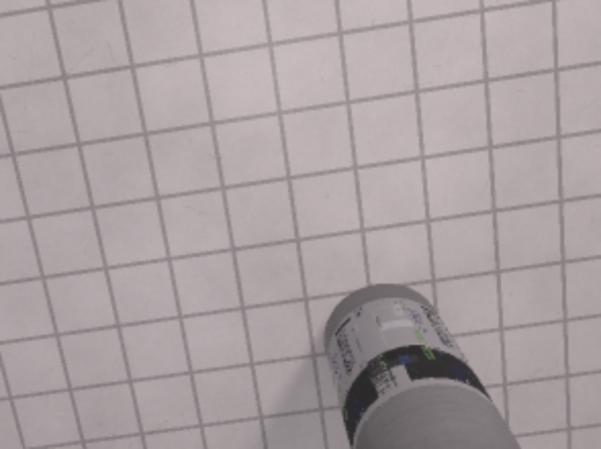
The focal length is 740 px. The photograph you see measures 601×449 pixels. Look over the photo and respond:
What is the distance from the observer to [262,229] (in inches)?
12.34

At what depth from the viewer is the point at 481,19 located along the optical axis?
29.4 cm

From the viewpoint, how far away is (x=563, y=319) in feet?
1.117

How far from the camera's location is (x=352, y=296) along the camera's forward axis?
0.323 m

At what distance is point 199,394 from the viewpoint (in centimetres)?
33.6

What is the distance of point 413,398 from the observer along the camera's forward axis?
0.802 ft

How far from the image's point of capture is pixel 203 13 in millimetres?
282

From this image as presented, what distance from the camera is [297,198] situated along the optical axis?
0.311m

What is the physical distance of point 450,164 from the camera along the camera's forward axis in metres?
0.312
